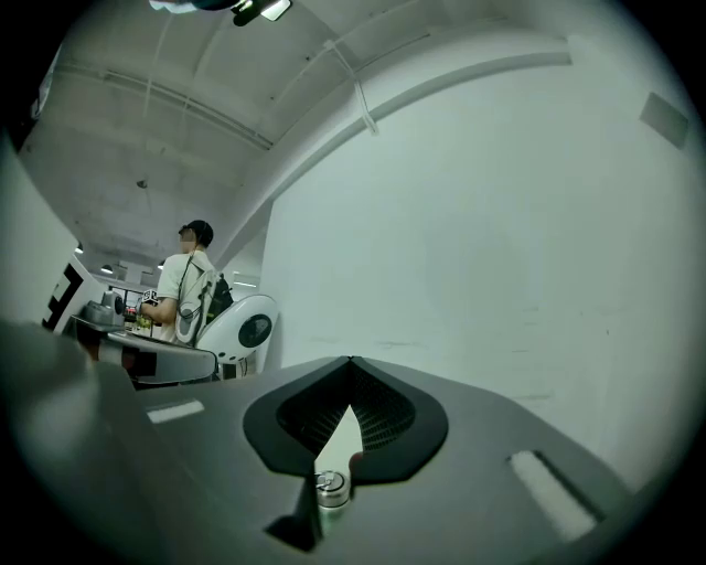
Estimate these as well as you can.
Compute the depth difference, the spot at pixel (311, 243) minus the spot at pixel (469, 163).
0.398 metres.
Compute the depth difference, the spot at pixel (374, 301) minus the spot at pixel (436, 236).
0.083 metres.
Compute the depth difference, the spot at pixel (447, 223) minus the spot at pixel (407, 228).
-0.074 metres.
